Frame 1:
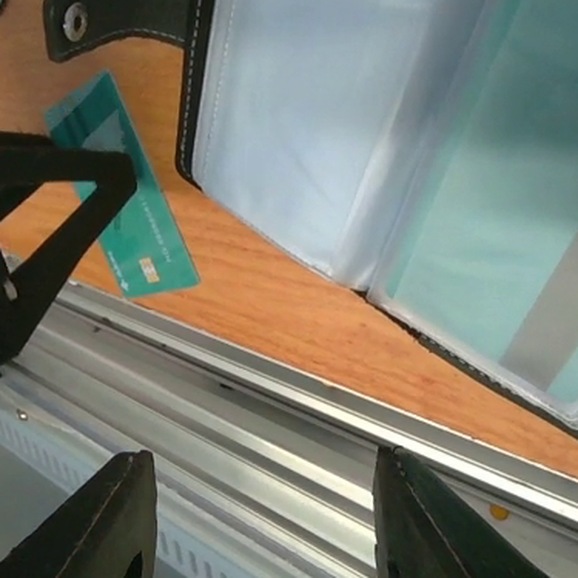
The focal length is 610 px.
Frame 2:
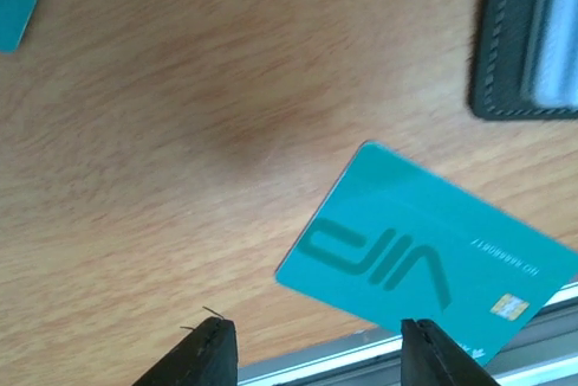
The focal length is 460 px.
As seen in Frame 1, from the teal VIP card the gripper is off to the right.
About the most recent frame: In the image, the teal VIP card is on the right.
